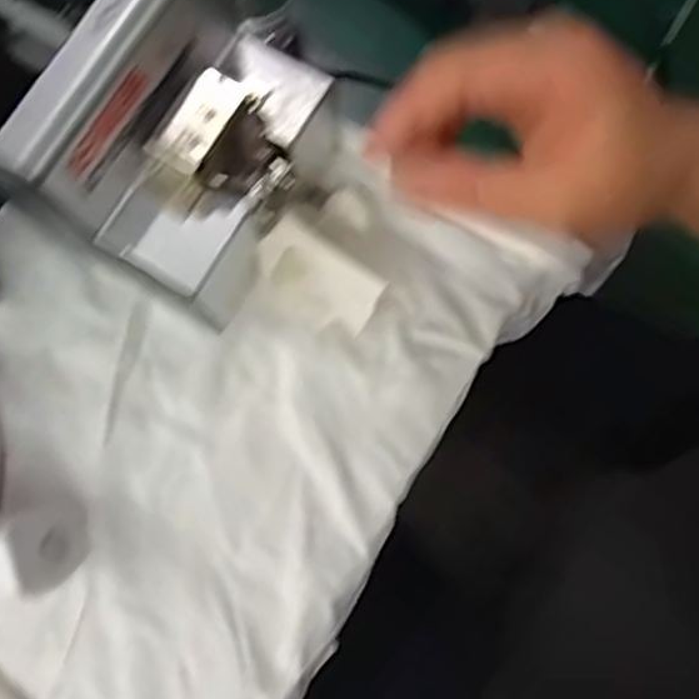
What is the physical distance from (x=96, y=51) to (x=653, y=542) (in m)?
0.369

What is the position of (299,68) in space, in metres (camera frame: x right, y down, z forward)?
(-0.024, -0.134, 0.343)

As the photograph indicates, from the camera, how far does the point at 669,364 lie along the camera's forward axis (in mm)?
629

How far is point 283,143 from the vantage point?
1.108 feet

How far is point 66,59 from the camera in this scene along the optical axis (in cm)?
27.0

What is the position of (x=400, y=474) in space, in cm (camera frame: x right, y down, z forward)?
(2.7, 6.6, 38.9)

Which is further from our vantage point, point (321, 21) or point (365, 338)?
point (321, 21)

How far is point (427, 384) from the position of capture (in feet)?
1.286

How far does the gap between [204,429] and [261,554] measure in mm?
71

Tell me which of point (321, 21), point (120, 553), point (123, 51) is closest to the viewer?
point (123, 51)

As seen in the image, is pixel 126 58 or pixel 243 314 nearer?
pixel 126 58

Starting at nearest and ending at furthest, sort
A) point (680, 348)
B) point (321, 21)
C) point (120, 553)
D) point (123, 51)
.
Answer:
point (123, 51), point (120, 553), point (321, 21), point (680, 348)

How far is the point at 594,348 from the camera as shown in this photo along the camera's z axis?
660 millimetres

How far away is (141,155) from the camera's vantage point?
31.3cm

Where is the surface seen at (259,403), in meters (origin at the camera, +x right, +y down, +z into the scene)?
(-0.049, 0.029, 0.391)

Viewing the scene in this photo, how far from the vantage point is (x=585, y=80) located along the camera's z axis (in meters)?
0.239

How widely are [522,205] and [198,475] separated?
0.724 feet

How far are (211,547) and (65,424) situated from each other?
0.102 m

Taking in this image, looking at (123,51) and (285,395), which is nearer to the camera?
(123,51)

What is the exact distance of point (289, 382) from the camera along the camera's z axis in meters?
0.392

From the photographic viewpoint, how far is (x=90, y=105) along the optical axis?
0.913 ft

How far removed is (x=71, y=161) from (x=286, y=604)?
0.775 feet

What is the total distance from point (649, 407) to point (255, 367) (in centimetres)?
40.4
